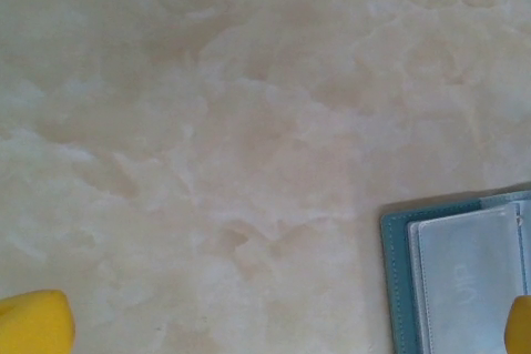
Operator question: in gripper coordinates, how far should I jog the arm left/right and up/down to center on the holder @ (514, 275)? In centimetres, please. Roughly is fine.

right: 12 centimetres; down: 9 centimetres

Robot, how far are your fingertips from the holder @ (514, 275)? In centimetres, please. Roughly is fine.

19 centimetres

